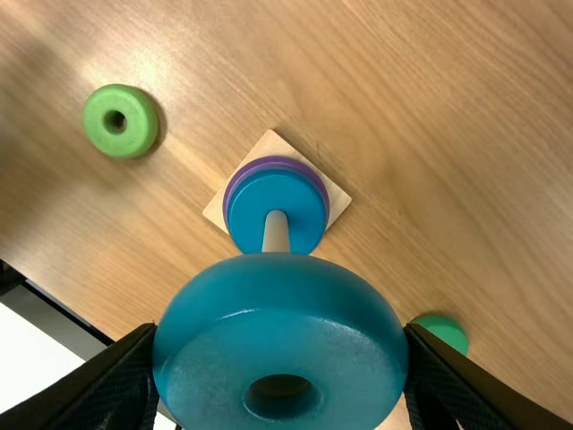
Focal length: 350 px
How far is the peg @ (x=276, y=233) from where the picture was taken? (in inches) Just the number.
7.2
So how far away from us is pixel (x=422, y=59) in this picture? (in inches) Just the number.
10.1
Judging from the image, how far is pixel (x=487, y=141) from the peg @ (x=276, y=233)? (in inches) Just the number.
7.9
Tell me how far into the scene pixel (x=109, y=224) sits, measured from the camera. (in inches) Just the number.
11.4
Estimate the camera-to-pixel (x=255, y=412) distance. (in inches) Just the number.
3.3
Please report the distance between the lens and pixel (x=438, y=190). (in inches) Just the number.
11.2
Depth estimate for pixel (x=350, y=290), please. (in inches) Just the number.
3.0
